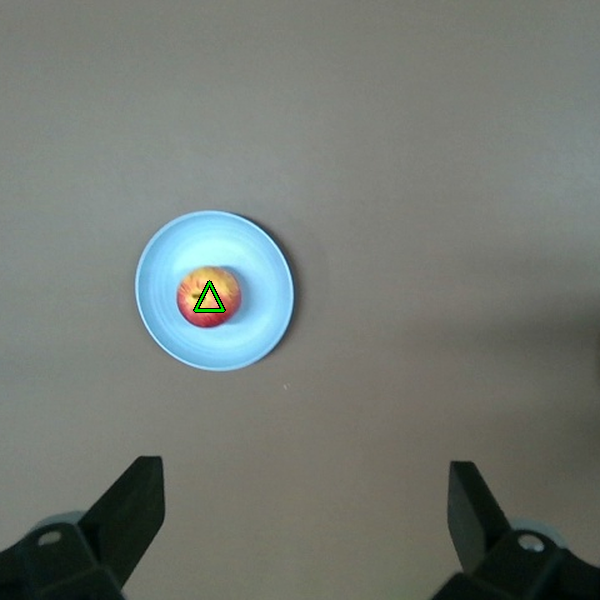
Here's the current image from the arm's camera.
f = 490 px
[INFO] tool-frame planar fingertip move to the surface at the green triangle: Left by 14 centimeters and up by 4 centimeters
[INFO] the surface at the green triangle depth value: 56 centimeters
